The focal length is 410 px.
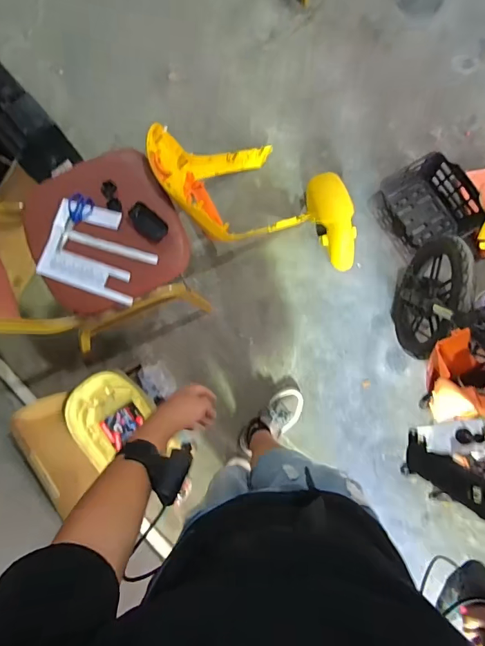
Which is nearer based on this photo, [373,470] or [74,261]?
[74,261]

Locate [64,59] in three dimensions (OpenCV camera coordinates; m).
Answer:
(-0.731, -1.086, 1.680)

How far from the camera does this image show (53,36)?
1.687m

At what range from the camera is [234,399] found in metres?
1.432

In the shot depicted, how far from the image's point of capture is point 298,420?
55.48 inches

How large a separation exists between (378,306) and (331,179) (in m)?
0.483

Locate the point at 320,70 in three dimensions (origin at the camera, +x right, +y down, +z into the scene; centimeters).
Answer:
(30.8, -99.1, 160.4)

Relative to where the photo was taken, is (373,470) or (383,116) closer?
(373,470)

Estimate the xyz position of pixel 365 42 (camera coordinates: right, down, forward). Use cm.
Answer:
(48.6, -110.7, 161.2)

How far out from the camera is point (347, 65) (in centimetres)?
160.1

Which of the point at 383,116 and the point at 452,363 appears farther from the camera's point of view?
the point at 383,116

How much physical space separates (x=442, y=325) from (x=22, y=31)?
6.402ft

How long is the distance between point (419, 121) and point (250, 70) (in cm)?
70.7

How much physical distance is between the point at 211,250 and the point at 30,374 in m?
0.765

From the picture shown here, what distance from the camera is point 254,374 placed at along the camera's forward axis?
4.765 ft

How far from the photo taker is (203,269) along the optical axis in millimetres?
1508

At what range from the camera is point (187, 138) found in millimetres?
1592

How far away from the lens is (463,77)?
1749 millimetres

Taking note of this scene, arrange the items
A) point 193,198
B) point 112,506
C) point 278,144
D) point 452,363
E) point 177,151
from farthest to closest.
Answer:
point 278,144 > point 193,198 > point 177,151 > point 452,363 > point 112,506

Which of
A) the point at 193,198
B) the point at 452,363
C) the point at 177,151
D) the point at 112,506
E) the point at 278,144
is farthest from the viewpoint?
the point at 278,144

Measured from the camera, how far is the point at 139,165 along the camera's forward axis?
1.106 metres

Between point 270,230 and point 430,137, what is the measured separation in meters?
0.828

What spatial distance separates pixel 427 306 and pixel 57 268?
97.6cm
